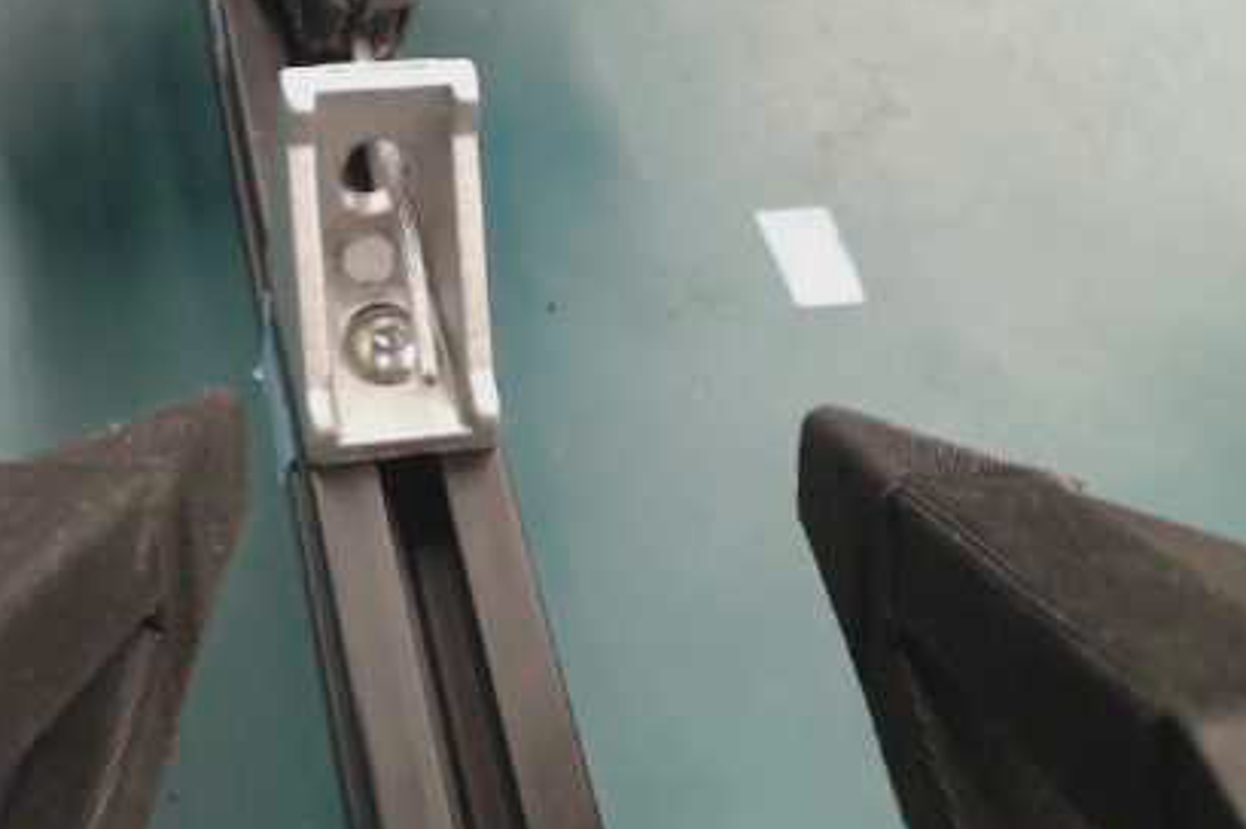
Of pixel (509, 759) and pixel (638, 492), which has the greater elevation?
pixel (509, 759)

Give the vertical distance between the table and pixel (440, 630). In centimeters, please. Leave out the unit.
3.4

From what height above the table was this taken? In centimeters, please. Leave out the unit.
18.8

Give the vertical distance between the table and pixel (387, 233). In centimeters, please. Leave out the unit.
4.7

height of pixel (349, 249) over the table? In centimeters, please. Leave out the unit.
4.7

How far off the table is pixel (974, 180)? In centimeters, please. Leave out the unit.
0.0

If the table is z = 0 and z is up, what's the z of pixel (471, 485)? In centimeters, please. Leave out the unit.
3.7

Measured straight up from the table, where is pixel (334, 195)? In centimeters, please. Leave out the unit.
5.2

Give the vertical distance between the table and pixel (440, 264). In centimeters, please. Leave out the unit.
4.7

